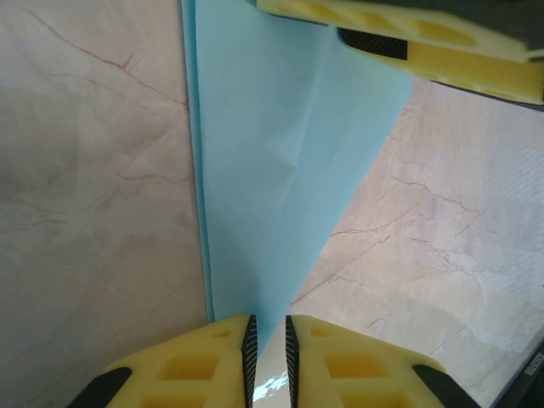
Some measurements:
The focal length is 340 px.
Operator: What lateral and vertical jog brings the TCP onto the line toward the folded blue paper seen at column 272, row 153?
Robot: right 0.1 centimeters, up 4.5 centimeters
Operator: Forward distance along the gripper's axis, fingertips to the folded blue paper seen at column 272, row 153?
Robot: roughly 2.1 centimeters
